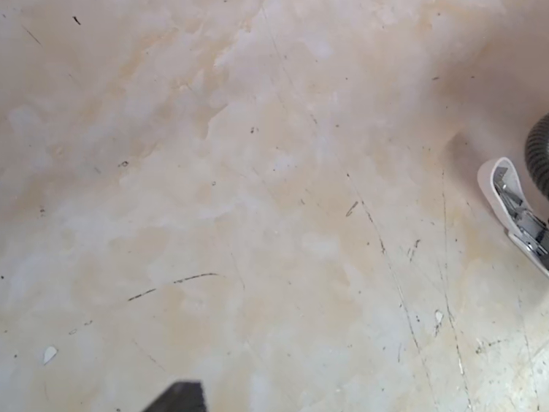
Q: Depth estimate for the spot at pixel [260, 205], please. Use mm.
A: 338
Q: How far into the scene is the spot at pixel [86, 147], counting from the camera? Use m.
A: 0.336
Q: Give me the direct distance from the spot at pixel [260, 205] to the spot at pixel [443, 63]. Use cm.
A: 18.1
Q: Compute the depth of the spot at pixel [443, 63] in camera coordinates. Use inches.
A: 14.8
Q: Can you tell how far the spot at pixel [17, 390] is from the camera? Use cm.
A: 30.9
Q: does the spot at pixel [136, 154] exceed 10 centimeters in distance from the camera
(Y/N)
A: Y
